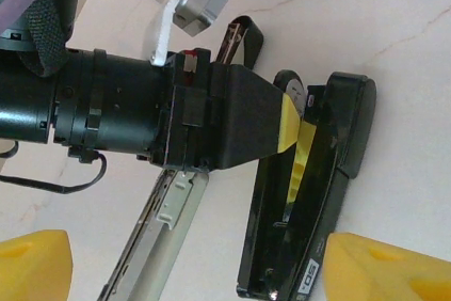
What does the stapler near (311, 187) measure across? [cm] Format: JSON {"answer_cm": 5}
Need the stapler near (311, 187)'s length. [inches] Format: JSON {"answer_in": 6}
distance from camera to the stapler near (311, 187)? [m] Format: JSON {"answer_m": 0.25}
